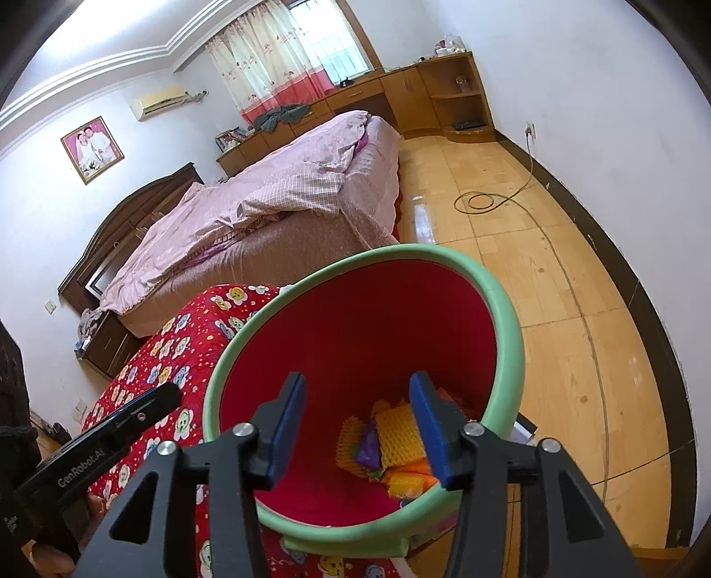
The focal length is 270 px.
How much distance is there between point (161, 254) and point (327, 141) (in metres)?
1.173

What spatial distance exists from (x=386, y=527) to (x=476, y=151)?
2.257 meters

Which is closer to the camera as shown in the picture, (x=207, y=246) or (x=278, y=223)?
(x=278, y=223)

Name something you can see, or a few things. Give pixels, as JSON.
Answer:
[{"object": "yellow foam net", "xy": [398, 429]}]

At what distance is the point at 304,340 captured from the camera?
0.953 ft

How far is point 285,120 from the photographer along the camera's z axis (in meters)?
2.477

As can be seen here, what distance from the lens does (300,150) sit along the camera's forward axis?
4.347ft

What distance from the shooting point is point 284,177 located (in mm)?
750

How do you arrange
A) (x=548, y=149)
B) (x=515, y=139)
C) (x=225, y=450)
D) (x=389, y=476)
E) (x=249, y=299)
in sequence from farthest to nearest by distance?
(x=515, y=139) > (x=548, y=149) > (x=249, y=299) > (x=389, y=476) > (x=225, y=450)

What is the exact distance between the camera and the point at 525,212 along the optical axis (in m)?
1.042

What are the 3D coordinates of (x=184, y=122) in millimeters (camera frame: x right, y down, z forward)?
(-2201, -2382, 2344)

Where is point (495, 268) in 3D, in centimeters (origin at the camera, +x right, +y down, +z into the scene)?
(51.6, -14.9, 91.3)

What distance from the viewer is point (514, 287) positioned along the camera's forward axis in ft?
2.692

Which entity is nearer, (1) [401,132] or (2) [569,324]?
(2) [569,324]

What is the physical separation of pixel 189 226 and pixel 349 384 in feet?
5.535

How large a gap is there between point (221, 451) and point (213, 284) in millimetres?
1062

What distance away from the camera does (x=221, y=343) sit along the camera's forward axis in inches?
12.30

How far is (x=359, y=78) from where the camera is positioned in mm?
2279
